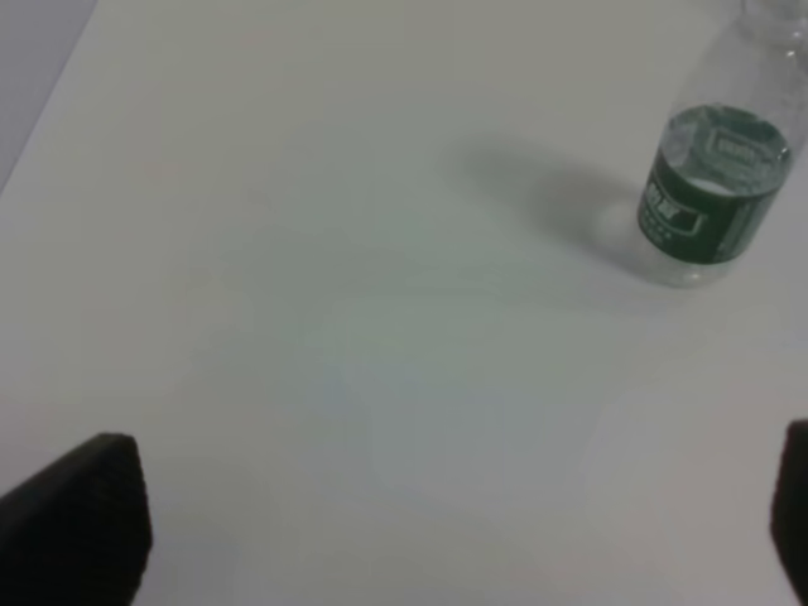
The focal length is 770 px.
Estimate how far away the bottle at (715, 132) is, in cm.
34.9
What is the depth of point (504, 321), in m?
0.41
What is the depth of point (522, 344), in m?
0.40
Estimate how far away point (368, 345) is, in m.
0.40
